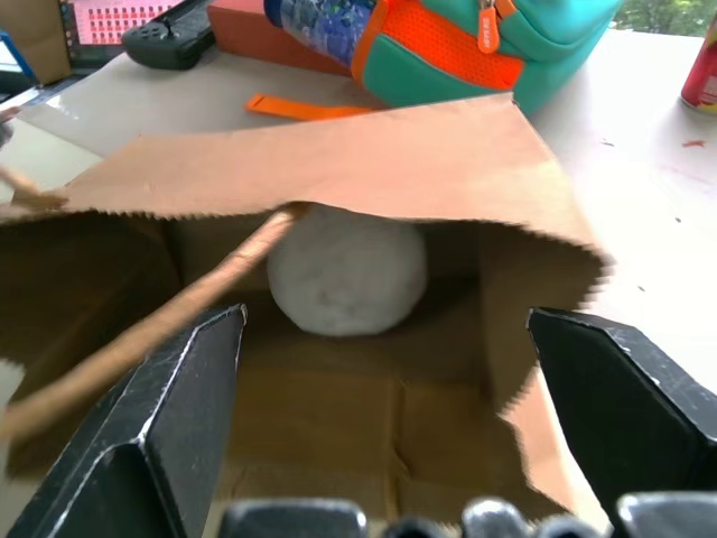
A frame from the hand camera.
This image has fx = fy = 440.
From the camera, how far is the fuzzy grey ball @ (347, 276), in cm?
~19.4 cm.
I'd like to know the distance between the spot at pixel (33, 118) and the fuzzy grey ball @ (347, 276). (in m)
~0.484 m.
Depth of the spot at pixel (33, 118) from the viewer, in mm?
~479 mm.
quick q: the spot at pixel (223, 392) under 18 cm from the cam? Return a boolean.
True
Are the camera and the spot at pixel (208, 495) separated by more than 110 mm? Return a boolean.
False
